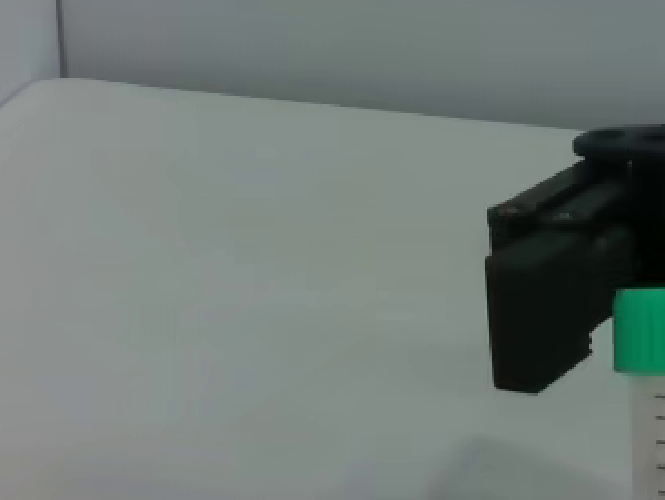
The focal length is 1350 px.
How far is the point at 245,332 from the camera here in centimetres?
55.6

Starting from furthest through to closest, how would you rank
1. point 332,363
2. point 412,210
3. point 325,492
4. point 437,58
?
1. point 437,58
2. point 412,210
3. point 332,363
4. point 325,492

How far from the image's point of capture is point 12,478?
0.463 m

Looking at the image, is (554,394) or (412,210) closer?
(554,394)

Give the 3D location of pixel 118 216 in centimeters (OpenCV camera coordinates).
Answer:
(-10.1, -1.6, 64.6)

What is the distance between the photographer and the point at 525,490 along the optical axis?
468mm

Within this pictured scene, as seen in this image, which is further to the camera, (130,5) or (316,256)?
(130,5)

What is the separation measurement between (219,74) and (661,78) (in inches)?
10.14

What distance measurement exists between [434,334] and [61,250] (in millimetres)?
176

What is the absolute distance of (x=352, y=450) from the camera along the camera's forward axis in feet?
1.589

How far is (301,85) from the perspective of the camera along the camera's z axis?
2.637ft

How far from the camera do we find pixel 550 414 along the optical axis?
1.673 ft

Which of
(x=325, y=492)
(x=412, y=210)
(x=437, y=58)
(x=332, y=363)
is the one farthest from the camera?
(x=437, y=58)

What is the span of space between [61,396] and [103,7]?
0.353 metres

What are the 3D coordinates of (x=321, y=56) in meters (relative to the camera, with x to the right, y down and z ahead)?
(-0.006, -0.113, 0.792)

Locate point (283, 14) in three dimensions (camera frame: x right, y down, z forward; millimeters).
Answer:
(-28, -136, 784)

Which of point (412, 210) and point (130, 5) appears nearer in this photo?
point (412, 210)

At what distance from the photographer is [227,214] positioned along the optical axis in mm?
654

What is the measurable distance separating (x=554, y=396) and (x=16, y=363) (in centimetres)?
20.8

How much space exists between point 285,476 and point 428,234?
204 millimetres

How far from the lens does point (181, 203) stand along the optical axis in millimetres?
661

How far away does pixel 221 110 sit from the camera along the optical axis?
77.6cm

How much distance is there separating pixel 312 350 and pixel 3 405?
122 mm
